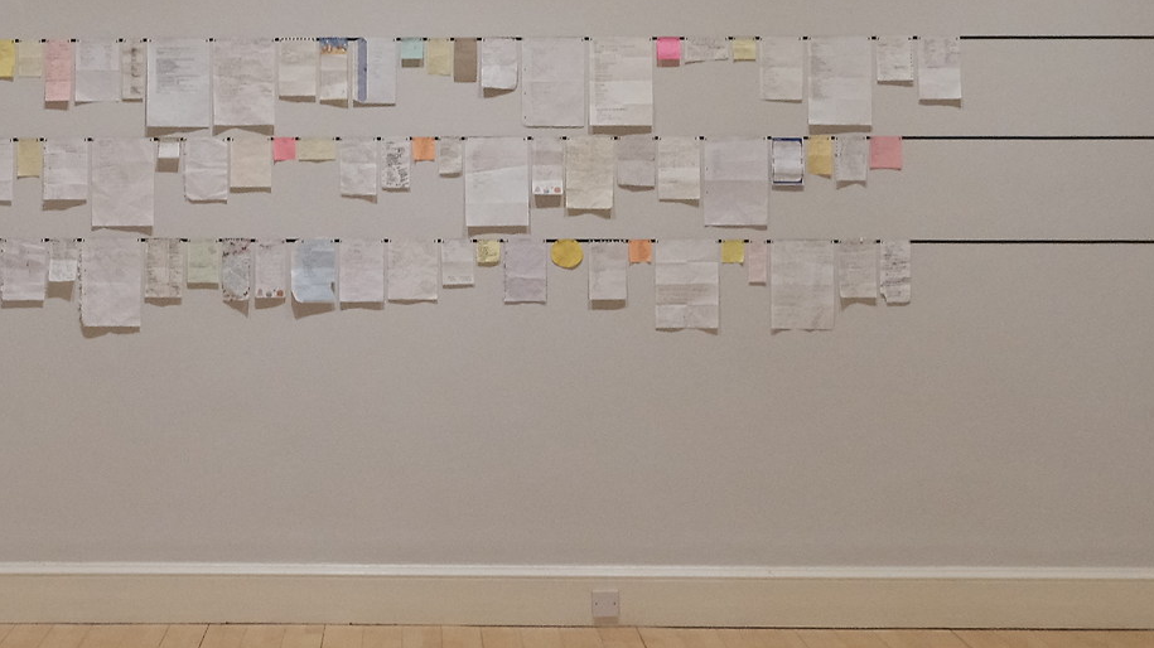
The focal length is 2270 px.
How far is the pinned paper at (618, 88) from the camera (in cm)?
745.4
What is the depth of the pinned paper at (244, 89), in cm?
750.0
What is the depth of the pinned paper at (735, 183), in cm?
744.3
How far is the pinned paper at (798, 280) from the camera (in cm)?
756.7
